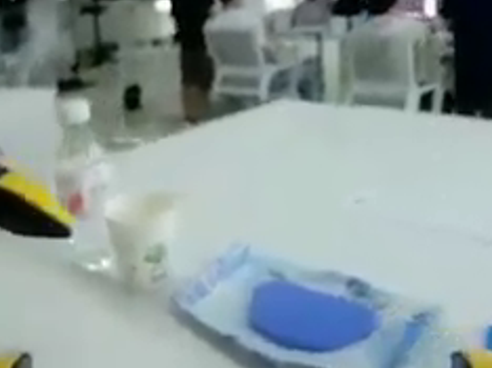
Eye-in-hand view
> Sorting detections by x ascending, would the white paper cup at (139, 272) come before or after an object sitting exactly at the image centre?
before
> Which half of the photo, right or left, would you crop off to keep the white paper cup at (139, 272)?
right
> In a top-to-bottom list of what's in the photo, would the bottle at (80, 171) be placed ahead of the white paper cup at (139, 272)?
yes
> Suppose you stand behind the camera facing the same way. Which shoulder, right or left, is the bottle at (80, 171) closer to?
left
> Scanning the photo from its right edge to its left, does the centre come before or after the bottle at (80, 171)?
before
